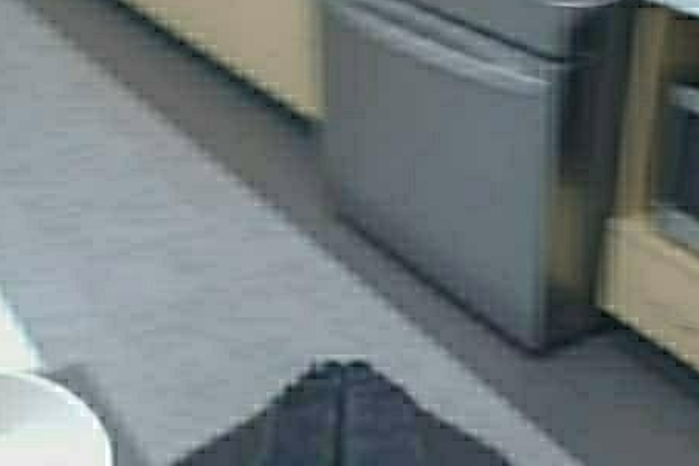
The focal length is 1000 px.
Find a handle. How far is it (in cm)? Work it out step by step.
Location: (408, 30)
Edges: (426, 62), (443, 22)
Size in the image = √((443 - 426)² + (62 - 22)²) = 43 px
True size ≈ 8.0 cm
Distance = focal length · true size / size in the image = 1000 · 8.0 / 43 = 186.0 cm
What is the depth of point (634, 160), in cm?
174.9
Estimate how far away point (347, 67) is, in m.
2.08
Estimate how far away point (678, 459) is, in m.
1.74
